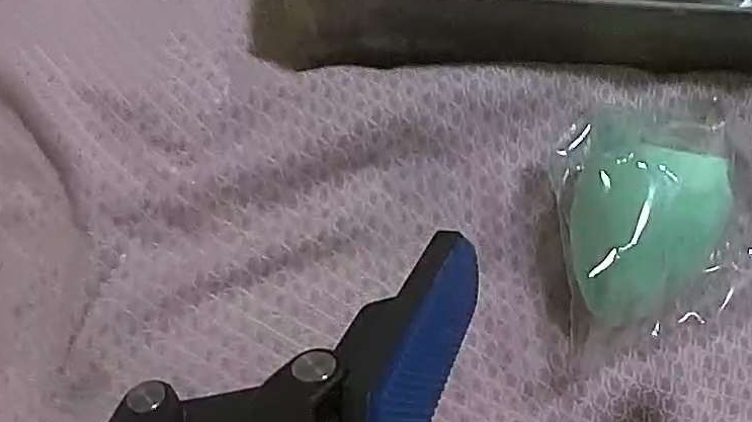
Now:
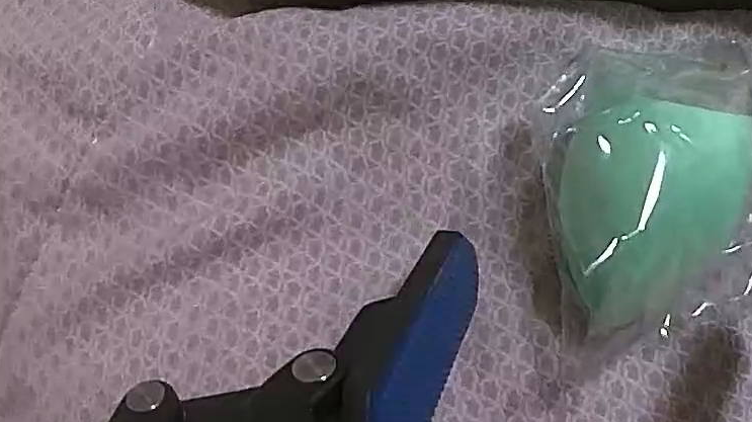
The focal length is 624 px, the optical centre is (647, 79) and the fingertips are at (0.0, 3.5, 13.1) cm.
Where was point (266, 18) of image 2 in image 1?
[327, 73]
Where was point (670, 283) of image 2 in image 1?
[660, 294]
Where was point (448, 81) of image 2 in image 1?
[479, 129]
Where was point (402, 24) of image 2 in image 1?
[442, 82]
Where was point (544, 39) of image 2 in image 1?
[557, 96]
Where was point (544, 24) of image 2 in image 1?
[557, 84]
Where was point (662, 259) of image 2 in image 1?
[652, 271]
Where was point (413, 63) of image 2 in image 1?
[451, 114]
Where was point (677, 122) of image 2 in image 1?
[664, 163]
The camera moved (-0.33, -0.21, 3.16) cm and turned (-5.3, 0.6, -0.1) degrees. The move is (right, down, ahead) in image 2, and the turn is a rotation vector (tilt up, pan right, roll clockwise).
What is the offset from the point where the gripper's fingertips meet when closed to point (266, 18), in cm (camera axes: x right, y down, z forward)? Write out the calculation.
In image 1: (327, 73)
Lens distortion: too large to triangulate
Depth by eye ≈ 12.1 cm
Right of the camera ≈ -8.6 cm
Down from the camera ≈ -1.4 cm
Offset = (right, down, depth) - fingertips = (-8.6, -1.4, 12.1) - (0.0, 3.5, 13.1) = (-8.6, -4.9, -1.0) cm
Would closing now pinch that exact spot? no
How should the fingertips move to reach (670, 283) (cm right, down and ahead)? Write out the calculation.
In image 1: (660, 294)
Lens distortion: small
Corrected for the turn = (660, 294) rotated by (5.3, -0.6, 0.1) degrees = (653, 231)
Parallax in y = 231 - 283 = -52 px
Pixels from centre = 231 - 79 = 152 px
Depth = (focal length × move down - pixels from centre × move ahead) / parallax = (624 × (-0.21) - 152 × 3.16) / (-52) = (-131.04 - 480.32) / (-52) = -611.36 / (-52) = 11.8 cm
Right of the camera ≈ 0.5 cm
Down from the camera ≈ 4.0 cm
Offset = (right, down, depth) - fingertips = (0.5, 4.0, 11.8) - (0.0, 3.5, 13.1) = (0.5, 0.5, -1.3) cm
Would closing now pinch that exact spot? yes
